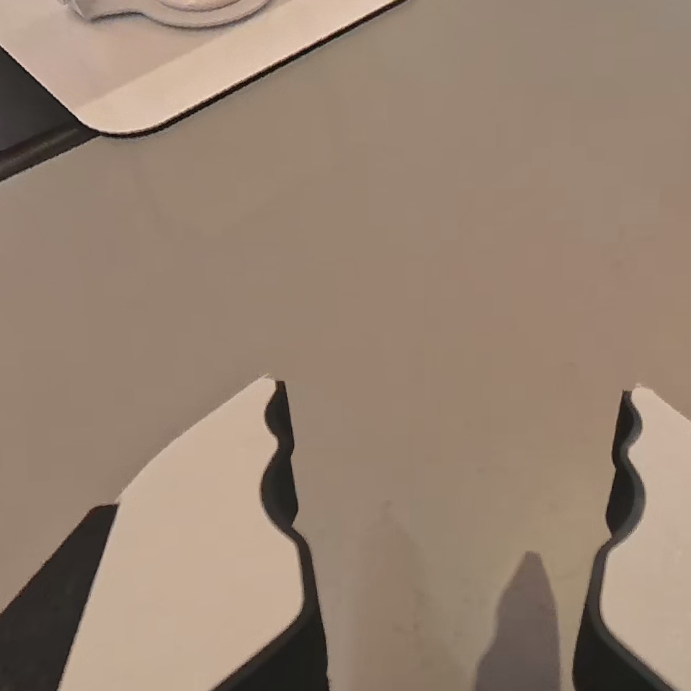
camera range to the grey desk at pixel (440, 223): 11 inches
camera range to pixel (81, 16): 16 inches
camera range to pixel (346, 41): 15 inches
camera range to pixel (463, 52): 14 inches
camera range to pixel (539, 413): 9 inches
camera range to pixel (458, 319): 10 inches
